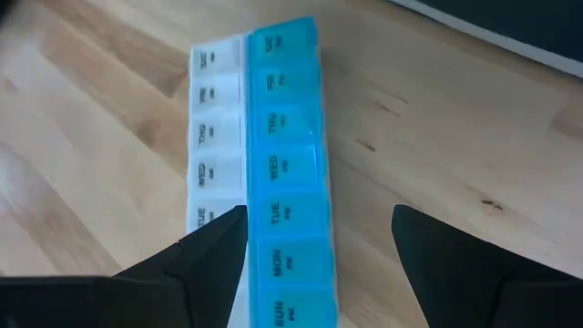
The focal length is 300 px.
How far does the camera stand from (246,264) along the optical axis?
0.169 m

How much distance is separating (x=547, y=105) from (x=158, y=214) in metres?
0.271

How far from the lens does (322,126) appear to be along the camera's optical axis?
0.172m

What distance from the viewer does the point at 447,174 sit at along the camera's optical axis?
0.580 feet

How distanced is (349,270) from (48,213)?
27.5 cm

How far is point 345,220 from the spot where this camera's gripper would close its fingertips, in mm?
86

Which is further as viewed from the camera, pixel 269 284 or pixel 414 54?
pixel 414 54

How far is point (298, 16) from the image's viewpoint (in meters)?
0.228

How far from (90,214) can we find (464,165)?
291 millimetres

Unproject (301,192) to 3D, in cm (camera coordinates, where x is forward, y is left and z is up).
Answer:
(16.7, -0.5, -1.5)

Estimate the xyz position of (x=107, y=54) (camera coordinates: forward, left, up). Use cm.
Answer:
(28.5, 17.9, 10.9)

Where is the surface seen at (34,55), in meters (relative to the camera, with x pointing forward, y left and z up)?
(0.318, 0.279, 0.121)

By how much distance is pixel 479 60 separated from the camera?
0.182m

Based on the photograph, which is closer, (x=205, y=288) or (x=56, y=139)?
(x=205, y=288)

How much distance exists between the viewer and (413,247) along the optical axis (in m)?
0.091

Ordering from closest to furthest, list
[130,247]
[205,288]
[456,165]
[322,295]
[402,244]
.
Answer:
[205,288] → [402,244] → [322,295] → [456,165] → [130,247]

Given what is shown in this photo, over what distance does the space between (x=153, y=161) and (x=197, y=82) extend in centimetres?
8.5

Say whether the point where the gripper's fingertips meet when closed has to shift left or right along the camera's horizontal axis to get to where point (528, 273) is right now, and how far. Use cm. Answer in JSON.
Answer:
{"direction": "right", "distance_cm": 3.7}

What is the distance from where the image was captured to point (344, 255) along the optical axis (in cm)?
18.7

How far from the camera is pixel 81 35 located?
301 mm

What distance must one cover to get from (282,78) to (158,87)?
13.5 cm

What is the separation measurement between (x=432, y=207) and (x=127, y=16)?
0.316m

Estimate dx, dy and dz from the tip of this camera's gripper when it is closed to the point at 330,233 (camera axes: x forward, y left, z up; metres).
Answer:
(0.052, -0.010, -0.018)

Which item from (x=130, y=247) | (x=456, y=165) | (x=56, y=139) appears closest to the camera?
(x=456, y=165)

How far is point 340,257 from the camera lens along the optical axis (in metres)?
0.188

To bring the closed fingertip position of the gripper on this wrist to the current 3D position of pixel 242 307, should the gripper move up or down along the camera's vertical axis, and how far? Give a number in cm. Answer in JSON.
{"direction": "down", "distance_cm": 6.1}
